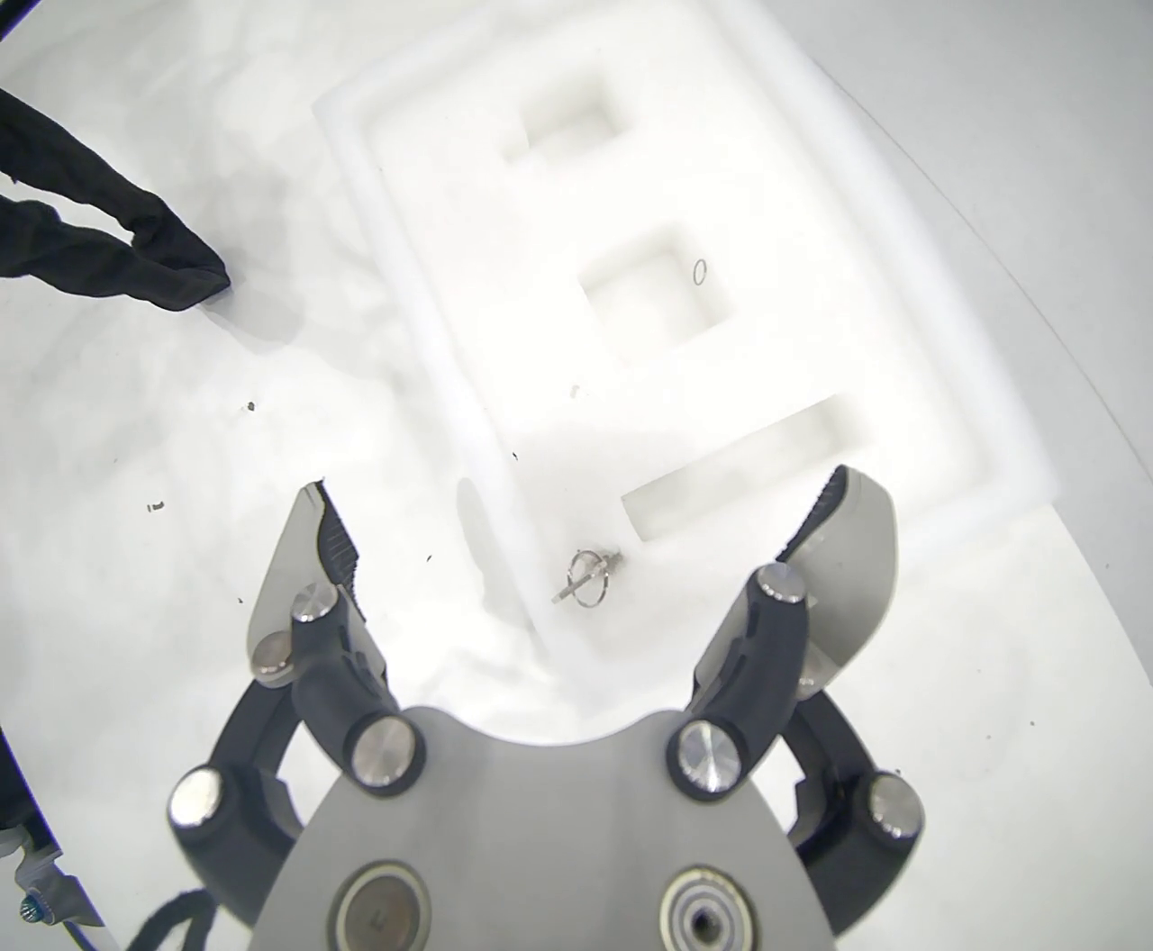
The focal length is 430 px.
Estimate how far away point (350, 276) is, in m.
0.23
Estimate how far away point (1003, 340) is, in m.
0.25
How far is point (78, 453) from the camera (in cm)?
25.1
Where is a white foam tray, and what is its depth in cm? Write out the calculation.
Pixel: (546, 169)
Edges: (444, 416), (896, 189)
Size in pixels = √((896 - 444)² + (416 - 189)²) = 506 px
Real size ≈ 21.0 cm
Distance from the camera = focal length × real size / size in pixels = 430 × 21.0 / 506 = 17.8 cm
